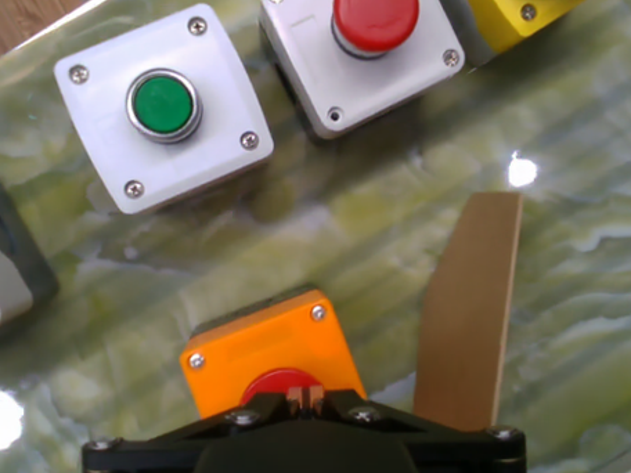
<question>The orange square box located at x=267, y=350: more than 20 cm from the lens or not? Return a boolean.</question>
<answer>True</answer>
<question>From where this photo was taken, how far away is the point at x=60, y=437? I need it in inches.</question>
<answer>Depth: 13.2 in.</answer>
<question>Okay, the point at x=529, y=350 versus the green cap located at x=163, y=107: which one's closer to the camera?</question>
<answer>The green cap located at x=163, y=107 is in front.</answer>
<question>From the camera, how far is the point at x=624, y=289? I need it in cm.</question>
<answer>It's about 36.2 cm away.</answer>
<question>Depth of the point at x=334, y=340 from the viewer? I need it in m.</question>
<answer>The depth is 0.282 m.</answer>
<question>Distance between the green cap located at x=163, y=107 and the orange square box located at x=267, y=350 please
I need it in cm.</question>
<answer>It comes to 11.4 cm.</answer>
